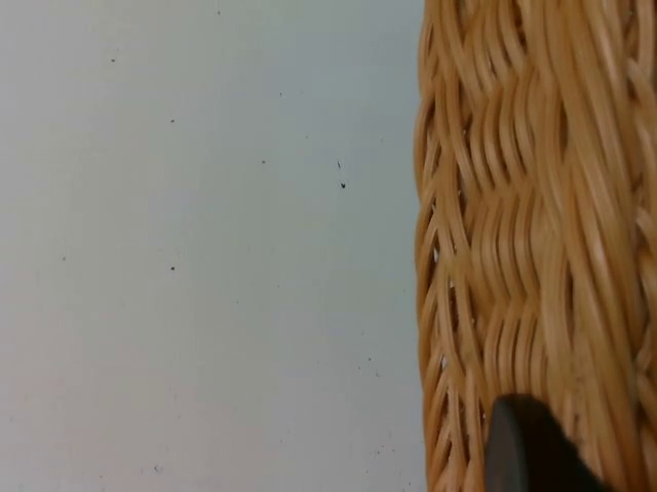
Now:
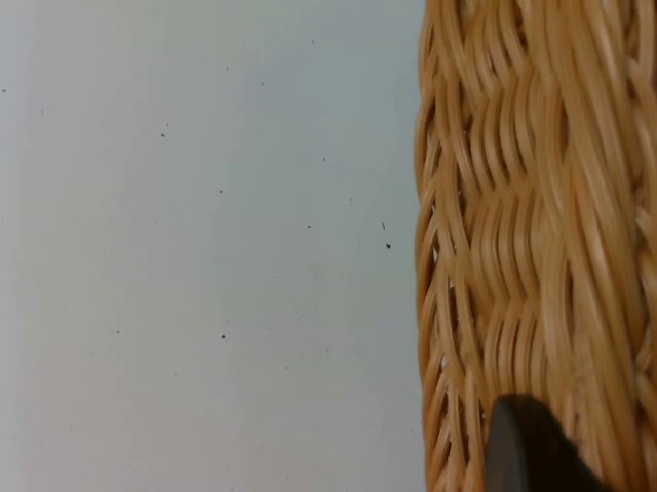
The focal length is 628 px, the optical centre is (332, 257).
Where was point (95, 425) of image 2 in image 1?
[39, 350]
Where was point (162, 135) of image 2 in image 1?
[109, 63]
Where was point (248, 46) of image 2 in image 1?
out of view
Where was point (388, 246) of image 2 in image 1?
[341, 187]
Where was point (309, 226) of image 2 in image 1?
[261, 163]
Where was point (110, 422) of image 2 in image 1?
[54, 348]
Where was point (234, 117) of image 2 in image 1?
[185, 48]
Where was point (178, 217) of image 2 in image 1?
[124, 148]
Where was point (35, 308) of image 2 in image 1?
out of view
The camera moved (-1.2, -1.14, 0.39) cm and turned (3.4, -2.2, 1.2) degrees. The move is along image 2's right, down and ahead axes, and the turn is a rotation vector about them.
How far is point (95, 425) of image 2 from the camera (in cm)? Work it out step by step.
Match in image 1: (39, 350)
Lens distortion: small
Corrected for the turn = (39, 350) rotated by (-3.4, 2.2, -1.2) degrees = (67, 392)
Shift in y = 392 - 425 = -33 px
Pixels from centre = 392 - 257 = 135 px
Depth = (focal length * move down - pixels from centre * move ahead) / shift = (628 * (-1.14) - 135 * 0.39) / (-33) = (-715.92 - 52.65) / (-33) = -768.57 / (-33) = 23.3 cm
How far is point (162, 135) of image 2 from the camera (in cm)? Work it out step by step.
Match in image 1: (109, 63)
Lens distortion: small
Corrected for the turn = (109, 63) rotated by (-3.4, 2.2, -1.2) degrees = (136, 110)
Shift in x = 136 - 162 = -26 px
Pixels from centre = 136 - 332 = -196 px
Depth = (focal length * move right - pixels from centre * move ahead) / shift = (628 * (-1.2) - (-196) * 0.39) / (-26) = (-753.6 - (-76.44)) / (-26) = -677.16 / (-26) = 26.0 cm
